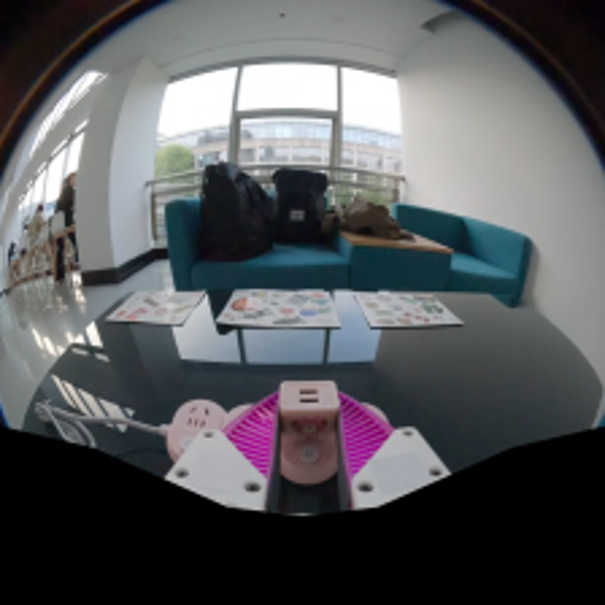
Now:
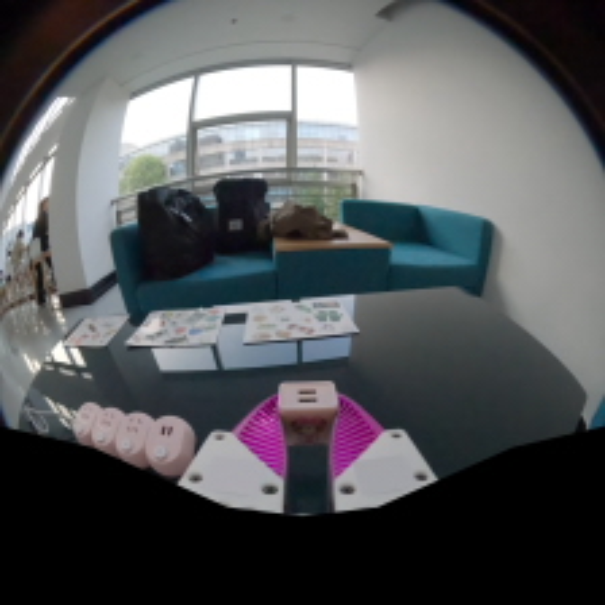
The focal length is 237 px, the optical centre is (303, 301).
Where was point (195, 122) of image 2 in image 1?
[239, 112]
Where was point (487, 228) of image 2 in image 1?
[527, 245]
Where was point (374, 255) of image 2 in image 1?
[437, 259]
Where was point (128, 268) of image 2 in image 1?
[184, 245]
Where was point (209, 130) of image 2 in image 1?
[253, 122]
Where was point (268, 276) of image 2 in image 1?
[341, 268]
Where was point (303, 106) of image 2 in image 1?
[348, 108]
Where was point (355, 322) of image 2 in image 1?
[454, 315]
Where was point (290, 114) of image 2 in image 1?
[336, 115]
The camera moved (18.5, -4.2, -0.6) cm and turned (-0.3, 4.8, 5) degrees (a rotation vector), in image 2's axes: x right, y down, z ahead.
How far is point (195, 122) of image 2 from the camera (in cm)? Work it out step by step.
Same point in image 1: (239, 112)
Lens distortion: too large to triangulate
Depth by eye ~ 213.2 cm
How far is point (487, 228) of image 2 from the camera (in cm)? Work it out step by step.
Same point in image 1: (527, 245)
Lens distortion: too large to triangulate
Depth by eye ~ 92.7 cm
